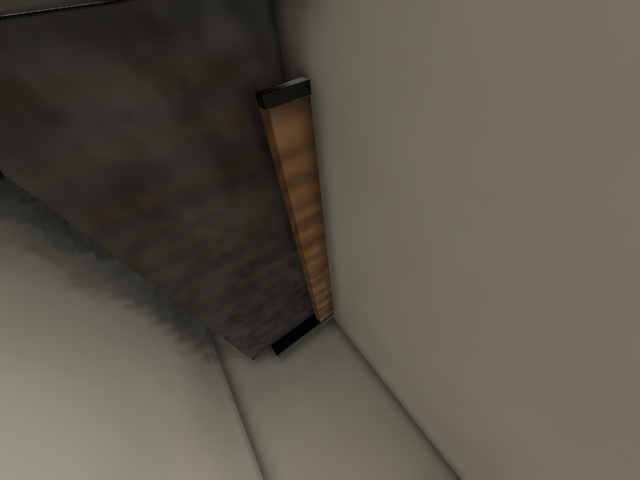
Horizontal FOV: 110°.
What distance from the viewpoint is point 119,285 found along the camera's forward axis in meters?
0.447

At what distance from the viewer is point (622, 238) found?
0.112 m

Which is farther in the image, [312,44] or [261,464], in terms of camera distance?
[261,464]

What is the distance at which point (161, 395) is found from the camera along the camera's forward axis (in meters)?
0.379

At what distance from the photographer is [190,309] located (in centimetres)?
42.6

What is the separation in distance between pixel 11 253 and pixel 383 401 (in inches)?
30.81

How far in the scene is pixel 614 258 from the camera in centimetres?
11.8

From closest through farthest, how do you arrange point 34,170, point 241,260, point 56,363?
1. point 34,170
2. point 56,363
3. point 241,260

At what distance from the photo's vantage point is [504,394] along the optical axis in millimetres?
244

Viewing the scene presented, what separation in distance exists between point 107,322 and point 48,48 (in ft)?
1.173

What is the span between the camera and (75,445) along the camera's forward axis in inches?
8.71

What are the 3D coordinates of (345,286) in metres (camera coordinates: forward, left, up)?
(0.507, -0.057, -0.105)

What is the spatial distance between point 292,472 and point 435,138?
0.766 meters

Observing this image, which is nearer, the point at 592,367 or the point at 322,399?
the point at 592,367

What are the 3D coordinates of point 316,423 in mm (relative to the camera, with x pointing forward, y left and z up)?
(608, 9, -495)

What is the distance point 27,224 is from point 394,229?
1.656ft

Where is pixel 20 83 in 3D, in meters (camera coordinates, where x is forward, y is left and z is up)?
(0.175, 0.233, 0.122)

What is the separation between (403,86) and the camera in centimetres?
16.5

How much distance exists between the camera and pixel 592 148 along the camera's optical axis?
105mm

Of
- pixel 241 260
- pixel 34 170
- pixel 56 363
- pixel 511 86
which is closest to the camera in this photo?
pixel 511 86

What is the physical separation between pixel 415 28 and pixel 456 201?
117mm

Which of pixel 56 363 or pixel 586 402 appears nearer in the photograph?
pixel 586 402

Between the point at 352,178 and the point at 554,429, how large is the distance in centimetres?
31.6
